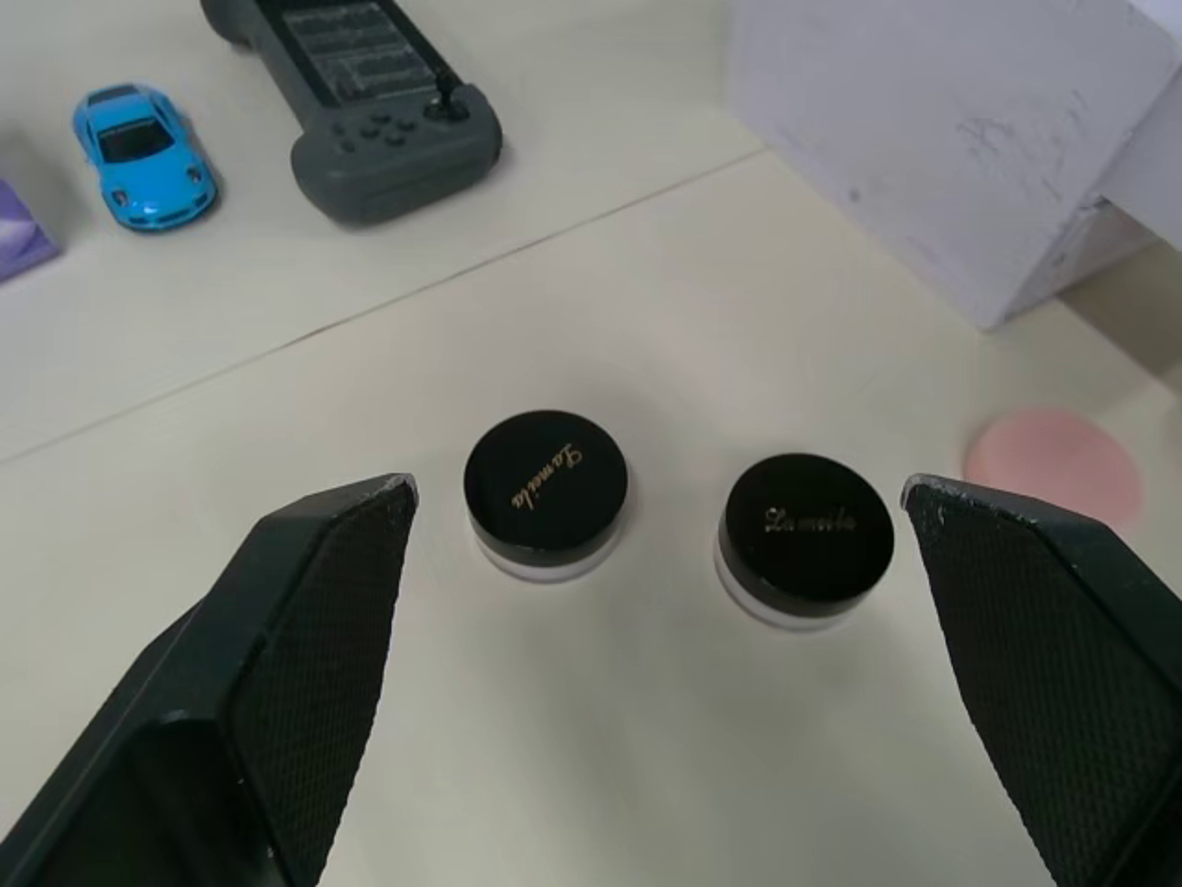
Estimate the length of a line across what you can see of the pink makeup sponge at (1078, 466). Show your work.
Physical size ≈ 5.3 cm
Endpoints: (982, 435), (1140, 486)
Apparent size = √((1140 - 982)² + (486 - 435)²) = 166 px
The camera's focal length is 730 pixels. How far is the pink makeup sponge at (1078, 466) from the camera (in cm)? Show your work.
Distance from the camera = focal length × physical size / apparent size = 730 × 5.3 / 166 = 23.3 cm
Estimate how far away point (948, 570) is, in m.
0.091
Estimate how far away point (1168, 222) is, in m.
0.230
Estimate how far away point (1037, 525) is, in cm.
7.5
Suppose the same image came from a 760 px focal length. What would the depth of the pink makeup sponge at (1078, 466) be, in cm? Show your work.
Distance from the camera = focal length × physical size / apparent size = 760 × 5.3 / 166 = 24.3 cm
